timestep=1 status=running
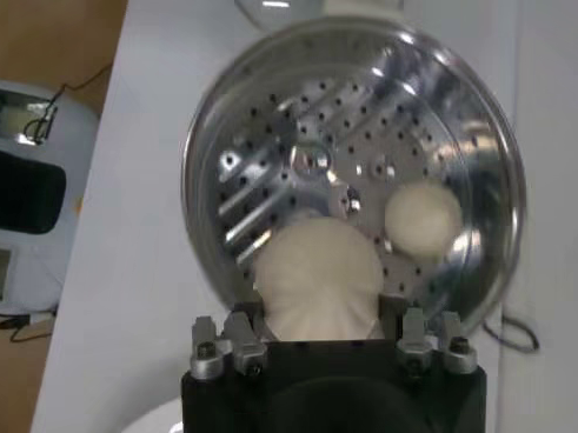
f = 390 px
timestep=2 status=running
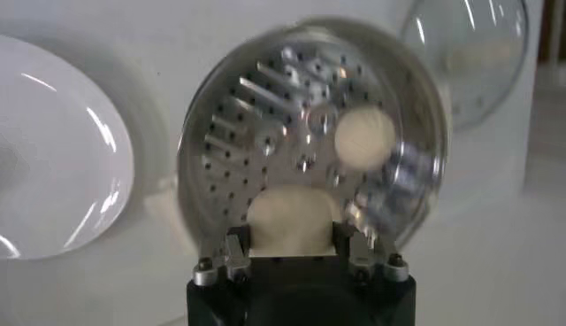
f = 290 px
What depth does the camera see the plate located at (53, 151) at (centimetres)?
41.2
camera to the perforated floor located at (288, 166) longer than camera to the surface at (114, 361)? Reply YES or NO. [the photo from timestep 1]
NO.
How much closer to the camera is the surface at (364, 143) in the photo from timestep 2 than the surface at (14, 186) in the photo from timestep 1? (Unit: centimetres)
56.3
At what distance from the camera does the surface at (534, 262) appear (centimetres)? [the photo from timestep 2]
57.0
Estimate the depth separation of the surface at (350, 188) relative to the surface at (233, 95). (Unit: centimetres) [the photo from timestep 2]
7.5
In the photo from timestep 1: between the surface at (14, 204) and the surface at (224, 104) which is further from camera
surface at (14, 204)
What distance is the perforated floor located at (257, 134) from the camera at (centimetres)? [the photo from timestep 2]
34.3
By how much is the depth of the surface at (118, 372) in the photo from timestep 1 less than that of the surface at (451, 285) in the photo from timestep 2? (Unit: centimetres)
8.0
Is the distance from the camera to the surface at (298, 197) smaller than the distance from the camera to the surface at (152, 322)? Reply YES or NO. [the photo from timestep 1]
YES.
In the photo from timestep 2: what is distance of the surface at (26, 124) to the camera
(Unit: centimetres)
39.4
